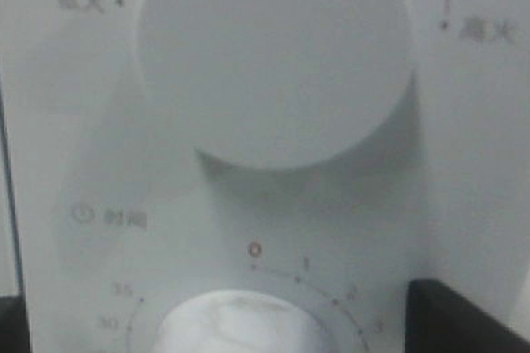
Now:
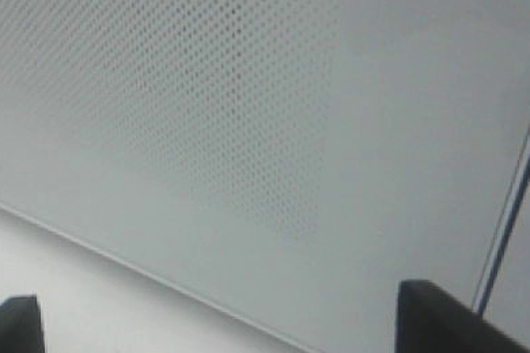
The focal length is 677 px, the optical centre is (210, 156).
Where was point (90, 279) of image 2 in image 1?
out of view
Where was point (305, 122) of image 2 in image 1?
out of view
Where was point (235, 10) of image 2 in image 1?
out of view
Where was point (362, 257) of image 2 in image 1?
out of view
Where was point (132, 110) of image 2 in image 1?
out of view
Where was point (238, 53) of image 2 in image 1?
out of view
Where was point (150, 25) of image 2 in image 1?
out of view
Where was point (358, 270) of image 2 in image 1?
out of view
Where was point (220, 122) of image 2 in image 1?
out of view
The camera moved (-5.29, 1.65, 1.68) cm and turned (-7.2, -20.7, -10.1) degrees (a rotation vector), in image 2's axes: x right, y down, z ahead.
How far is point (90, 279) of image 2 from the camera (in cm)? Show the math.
Same point in image 1: out of view, so can't triangulate
Depth by eye ~ 25.4 cm
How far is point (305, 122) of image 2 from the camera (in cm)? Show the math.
Same point in image 1: out of view, so can't triangulate
Depth by eye ~ 16.2 cm
